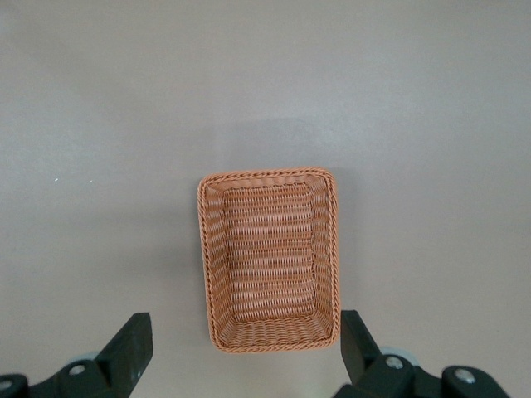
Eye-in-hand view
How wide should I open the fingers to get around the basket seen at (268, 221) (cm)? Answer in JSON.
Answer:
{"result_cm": 23.9}
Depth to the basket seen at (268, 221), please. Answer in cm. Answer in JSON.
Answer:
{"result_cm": 61.8}
